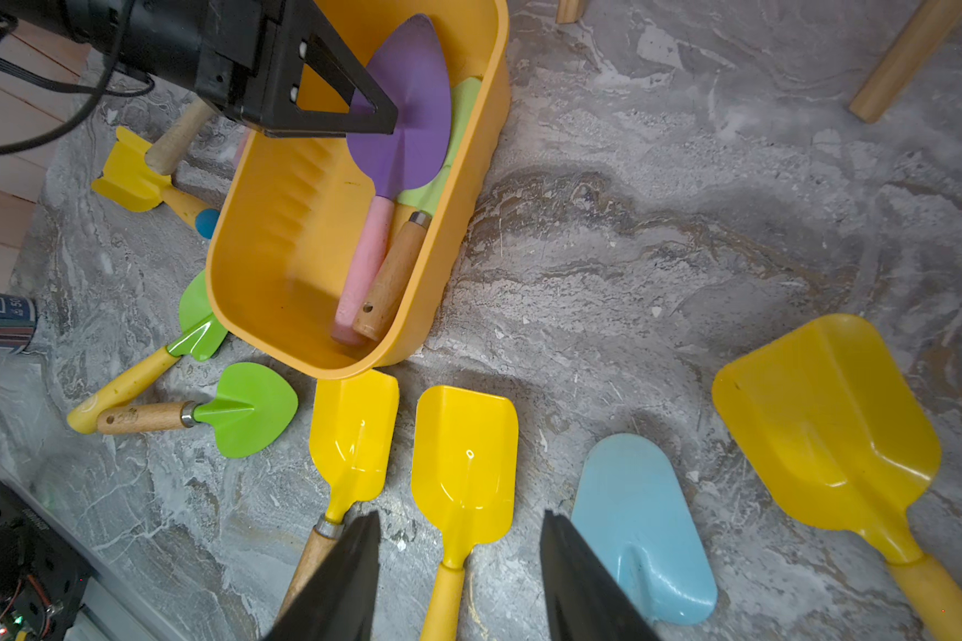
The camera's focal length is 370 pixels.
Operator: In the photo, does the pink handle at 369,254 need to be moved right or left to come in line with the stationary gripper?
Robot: right
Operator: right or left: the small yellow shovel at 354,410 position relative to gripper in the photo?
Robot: left
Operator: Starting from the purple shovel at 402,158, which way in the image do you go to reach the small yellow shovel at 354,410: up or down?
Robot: down
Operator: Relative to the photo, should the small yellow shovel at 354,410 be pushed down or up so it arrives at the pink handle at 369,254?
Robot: up
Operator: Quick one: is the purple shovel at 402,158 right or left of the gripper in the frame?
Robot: left
